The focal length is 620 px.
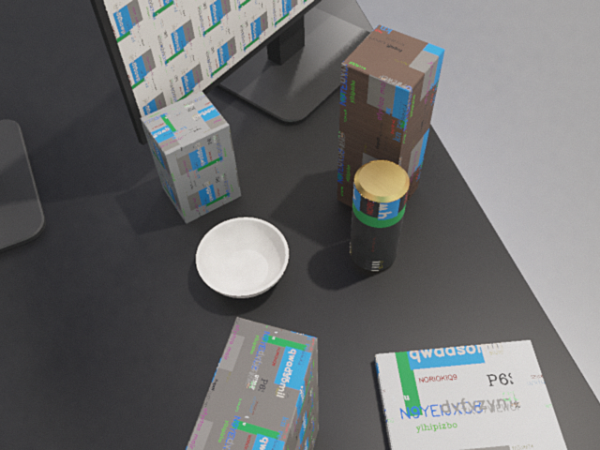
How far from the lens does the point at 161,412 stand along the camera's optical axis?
614 mm

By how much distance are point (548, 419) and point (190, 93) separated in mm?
520

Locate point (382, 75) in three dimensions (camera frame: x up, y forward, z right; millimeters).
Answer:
(138, 580, 76)

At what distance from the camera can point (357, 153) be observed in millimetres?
674

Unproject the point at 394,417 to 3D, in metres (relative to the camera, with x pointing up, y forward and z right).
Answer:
(-0.182, 0.593, 0.089)

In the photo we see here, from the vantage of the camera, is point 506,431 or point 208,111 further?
point 208,111

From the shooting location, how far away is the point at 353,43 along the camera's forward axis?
3.008 ft

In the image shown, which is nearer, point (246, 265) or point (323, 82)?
point (246, 265)

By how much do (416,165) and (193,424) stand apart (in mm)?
369

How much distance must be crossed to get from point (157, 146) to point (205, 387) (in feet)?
0.844

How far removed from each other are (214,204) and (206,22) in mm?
210

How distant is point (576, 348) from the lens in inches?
56.16

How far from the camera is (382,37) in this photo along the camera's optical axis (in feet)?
2.006

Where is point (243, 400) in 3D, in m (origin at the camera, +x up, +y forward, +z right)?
(-0.116, 0.411, -0.038)

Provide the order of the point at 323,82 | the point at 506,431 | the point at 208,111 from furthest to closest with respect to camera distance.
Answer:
the point at 323,82
the point at 208,111
the point at 506,431

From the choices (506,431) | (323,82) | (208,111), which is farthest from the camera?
(323,82)

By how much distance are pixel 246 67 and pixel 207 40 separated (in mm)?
175

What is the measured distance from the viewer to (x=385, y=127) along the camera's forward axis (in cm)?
61.8

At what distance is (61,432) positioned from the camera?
605 mm

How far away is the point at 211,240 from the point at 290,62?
0.330m

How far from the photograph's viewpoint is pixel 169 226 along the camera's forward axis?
747 mm

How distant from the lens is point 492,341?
0.650 m
